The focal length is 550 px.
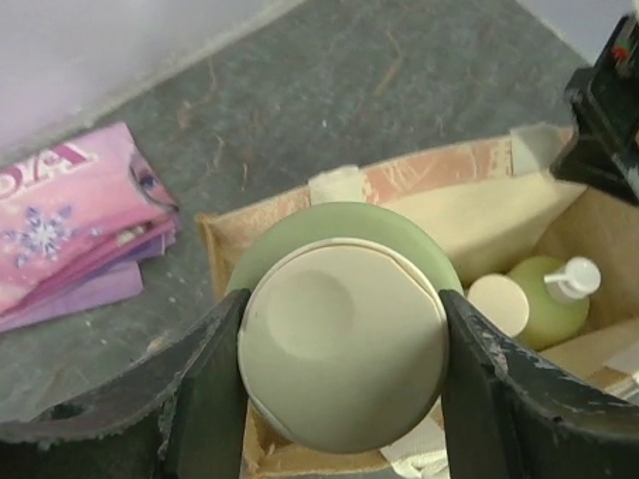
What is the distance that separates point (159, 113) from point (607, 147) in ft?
1.626

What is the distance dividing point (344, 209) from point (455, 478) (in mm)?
73

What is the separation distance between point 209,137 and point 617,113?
454mm

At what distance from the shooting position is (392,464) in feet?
0.945

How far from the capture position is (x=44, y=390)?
1.698ft

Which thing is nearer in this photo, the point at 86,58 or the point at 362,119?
the point at 86,58

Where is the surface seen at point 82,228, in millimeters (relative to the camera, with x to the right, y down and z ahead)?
(-224, -11, 536)

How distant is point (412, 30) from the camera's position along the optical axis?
734mm

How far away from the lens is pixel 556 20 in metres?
0.778

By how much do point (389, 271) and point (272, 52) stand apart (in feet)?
2.038

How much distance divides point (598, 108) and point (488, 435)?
251 mm

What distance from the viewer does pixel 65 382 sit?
0.522m

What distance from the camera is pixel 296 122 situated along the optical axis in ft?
2.155

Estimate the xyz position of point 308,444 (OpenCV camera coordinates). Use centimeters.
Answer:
(-0.2, 4.7, 12.8)

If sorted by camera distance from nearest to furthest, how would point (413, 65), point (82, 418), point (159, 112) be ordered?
point (82, 418) → point (159, 112) → point (413, 65)

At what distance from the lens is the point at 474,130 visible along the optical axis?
68.0 cm

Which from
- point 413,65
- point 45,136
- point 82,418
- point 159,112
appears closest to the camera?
point 82,418

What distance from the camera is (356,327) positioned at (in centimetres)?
12.6

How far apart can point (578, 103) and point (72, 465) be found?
29.7 cm

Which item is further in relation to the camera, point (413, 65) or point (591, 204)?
point (413, 65)

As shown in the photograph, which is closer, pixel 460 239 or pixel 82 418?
pixel 82 418

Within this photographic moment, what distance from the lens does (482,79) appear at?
0.714 metres

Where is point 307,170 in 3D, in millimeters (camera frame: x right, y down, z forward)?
(-13, -80, 633)
